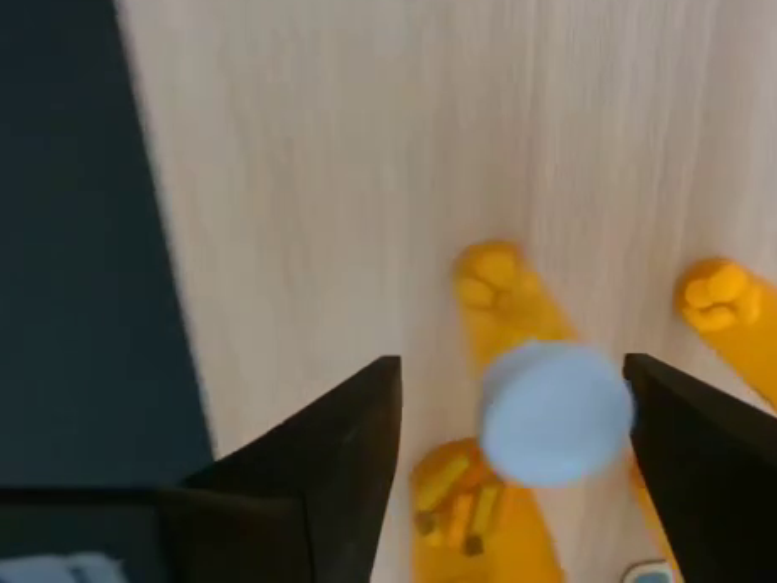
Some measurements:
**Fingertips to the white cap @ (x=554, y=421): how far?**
~0.9in

